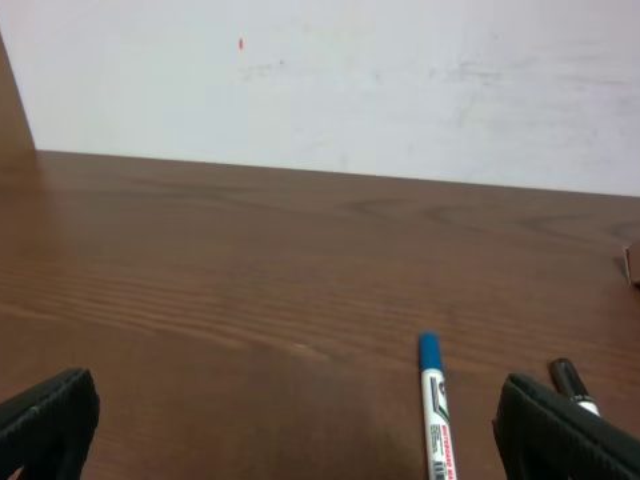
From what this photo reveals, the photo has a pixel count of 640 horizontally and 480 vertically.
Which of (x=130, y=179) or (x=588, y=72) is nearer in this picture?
(x=588, y=72)

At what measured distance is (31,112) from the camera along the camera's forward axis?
674 mm

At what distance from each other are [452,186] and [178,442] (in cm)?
47.3

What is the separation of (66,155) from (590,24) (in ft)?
2.45

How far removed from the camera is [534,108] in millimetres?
547

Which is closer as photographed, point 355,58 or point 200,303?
point 200,303

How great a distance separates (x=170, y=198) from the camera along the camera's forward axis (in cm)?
55.6

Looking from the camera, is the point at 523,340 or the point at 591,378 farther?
the point at 523,340

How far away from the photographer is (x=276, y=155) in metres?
0.64

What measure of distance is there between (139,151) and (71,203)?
0.549 ft

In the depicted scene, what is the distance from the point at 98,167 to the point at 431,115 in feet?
1.62

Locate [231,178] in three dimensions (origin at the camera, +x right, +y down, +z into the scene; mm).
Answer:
(-127, -88, 612)

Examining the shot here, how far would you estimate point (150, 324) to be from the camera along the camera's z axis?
35.3 centimetres

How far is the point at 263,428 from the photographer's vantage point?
274 mm

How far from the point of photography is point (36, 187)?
0.58 meters

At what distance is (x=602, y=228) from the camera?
509 mm

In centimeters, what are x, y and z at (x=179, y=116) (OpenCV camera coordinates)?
(-21.0, -18.4, 63.3)
